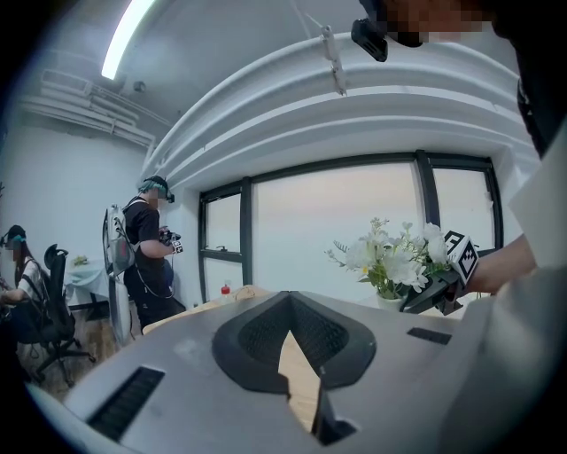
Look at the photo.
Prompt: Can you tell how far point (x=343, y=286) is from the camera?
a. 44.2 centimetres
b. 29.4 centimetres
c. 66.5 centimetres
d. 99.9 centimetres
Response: d

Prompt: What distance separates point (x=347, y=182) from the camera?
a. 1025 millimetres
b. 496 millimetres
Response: a

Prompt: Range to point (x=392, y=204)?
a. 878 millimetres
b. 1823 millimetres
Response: a

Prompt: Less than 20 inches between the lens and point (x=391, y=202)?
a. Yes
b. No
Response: b

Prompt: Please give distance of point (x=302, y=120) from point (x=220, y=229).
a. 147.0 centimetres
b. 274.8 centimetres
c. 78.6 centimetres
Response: a

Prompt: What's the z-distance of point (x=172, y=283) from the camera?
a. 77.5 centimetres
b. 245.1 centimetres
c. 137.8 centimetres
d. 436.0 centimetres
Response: c

